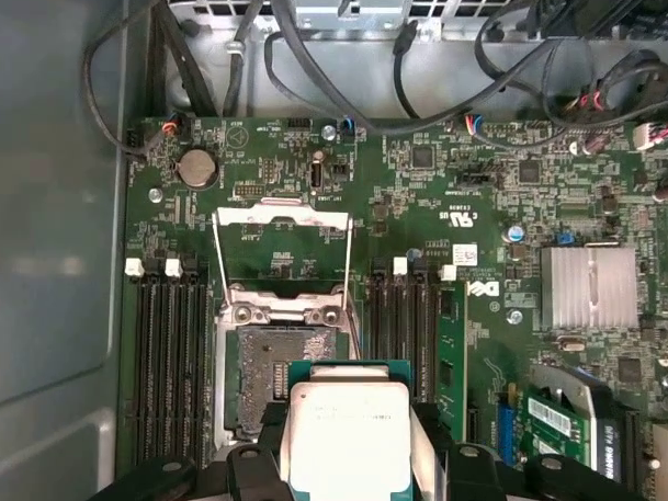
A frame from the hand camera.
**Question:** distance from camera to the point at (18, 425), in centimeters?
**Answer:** About 15.9 cm.

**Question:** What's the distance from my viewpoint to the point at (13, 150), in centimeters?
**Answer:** About 15.5 cm.

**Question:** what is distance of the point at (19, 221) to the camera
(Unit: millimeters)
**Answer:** About 159 mm.

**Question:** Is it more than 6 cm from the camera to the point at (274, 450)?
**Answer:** Yes.

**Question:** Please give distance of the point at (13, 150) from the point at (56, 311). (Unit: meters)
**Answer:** About 0.068 m.

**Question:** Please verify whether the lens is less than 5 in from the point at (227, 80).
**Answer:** No.

